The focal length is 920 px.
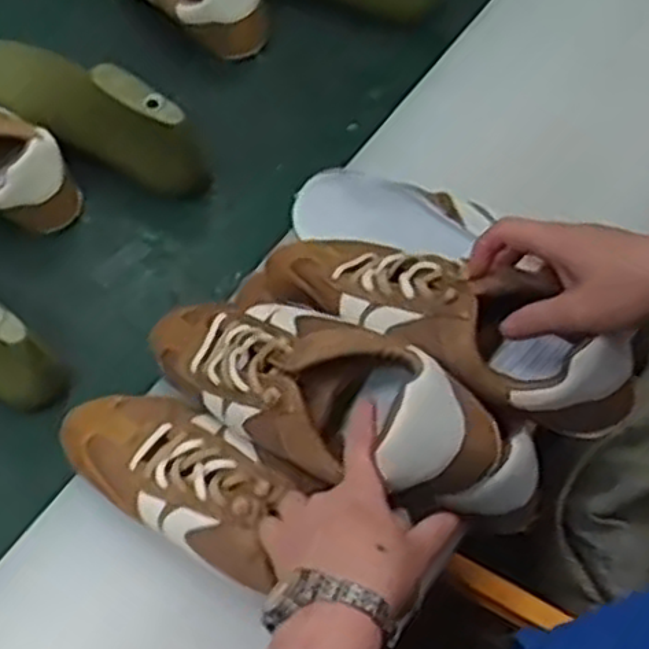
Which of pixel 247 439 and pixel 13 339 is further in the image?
pixel 13 339

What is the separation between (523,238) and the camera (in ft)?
1.830

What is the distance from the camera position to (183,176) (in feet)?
2.670

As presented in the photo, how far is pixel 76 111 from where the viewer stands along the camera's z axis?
802mm

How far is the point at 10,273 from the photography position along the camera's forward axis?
0.783 metres

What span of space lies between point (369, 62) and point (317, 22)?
3.09 inches

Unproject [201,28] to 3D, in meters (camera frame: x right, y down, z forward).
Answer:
(-0.122, -0.287, 0.915)

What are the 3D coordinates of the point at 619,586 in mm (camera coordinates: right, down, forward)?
(214, 192, 689)

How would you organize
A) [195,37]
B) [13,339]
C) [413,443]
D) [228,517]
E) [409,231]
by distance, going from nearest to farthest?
[413,443], [228,517], [13,339], [409,231], [195,37]

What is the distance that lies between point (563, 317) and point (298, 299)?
0.196 m

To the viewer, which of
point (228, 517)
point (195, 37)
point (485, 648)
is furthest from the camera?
point (195, 37)

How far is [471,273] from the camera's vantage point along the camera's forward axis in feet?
1.935

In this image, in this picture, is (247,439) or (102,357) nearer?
(247,439)

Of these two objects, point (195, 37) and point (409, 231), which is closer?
point (409, 231)

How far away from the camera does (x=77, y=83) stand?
2.574 ft

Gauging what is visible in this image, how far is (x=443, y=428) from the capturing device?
0.507 metres

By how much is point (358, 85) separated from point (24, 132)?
31.7cm

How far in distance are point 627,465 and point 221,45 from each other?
0.540 metres

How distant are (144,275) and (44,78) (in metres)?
0.190

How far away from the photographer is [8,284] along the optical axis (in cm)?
77.7

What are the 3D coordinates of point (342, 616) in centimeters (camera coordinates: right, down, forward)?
(0.8, 13.3, 41.3)

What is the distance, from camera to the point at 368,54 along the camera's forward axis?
2.984 feet

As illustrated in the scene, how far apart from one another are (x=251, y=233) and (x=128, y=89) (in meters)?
0.158
